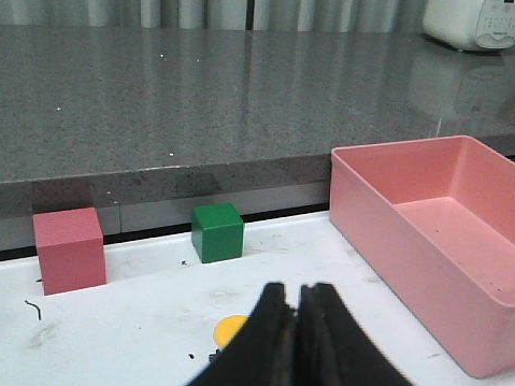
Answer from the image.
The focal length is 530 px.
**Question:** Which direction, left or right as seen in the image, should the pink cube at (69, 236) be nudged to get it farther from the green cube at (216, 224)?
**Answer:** left

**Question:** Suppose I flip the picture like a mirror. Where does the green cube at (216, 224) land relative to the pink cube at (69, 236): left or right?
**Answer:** left

